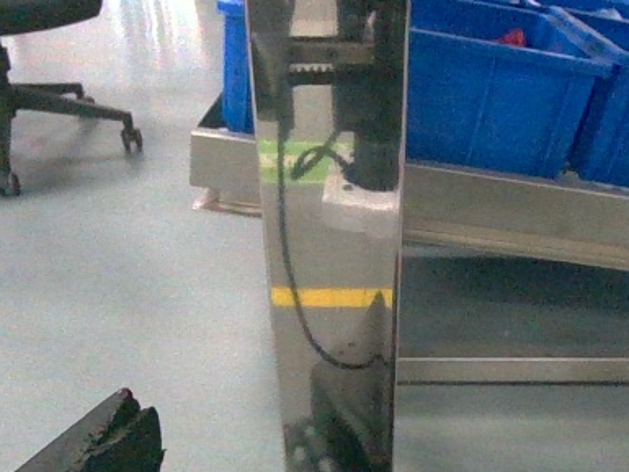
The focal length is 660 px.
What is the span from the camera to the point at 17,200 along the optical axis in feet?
5.13

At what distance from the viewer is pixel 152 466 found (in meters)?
0.10

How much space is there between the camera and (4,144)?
161.6 cm

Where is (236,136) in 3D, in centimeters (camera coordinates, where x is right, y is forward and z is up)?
(-9.6, 82.7, 12.3)

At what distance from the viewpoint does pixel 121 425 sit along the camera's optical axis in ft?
0.30

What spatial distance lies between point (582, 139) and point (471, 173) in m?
0.18

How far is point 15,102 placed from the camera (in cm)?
176.5

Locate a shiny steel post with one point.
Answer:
(324, 355)

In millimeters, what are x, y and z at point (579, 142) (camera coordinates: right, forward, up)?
(356, 865, 126)

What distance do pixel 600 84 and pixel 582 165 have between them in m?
0.11

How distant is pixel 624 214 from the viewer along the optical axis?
0.82 metres

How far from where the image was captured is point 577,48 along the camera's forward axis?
0.86m

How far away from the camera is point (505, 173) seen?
822 millimetres

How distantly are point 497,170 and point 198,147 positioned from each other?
15.11 inches
